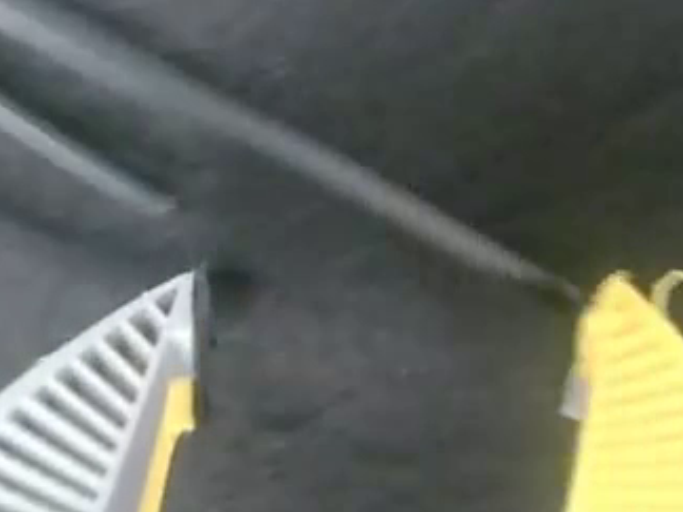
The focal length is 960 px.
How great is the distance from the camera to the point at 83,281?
0.425 feet

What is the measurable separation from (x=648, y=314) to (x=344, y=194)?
4.0 cm

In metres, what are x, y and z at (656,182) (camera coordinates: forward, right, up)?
(0.129, 0.042, 0.010)

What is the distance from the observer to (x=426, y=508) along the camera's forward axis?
0.15 meters

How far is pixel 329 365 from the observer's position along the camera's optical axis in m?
0.14

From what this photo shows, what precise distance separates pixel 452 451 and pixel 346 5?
71 millimetres

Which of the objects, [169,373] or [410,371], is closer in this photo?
[169,373]

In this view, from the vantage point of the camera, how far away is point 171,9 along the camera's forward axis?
11.2 cm

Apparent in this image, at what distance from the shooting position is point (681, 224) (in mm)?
133

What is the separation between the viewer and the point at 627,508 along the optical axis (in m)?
0.09

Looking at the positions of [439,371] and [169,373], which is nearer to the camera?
[169,373]

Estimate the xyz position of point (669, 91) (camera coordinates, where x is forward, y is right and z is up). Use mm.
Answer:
(123, 42, 21)

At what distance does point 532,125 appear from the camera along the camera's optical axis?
0.12m

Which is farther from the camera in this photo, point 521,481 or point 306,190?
point 521,481

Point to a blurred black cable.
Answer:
[169,110]

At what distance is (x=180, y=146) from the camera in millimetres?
121

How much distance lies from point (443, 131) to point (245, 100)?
1.02 inches
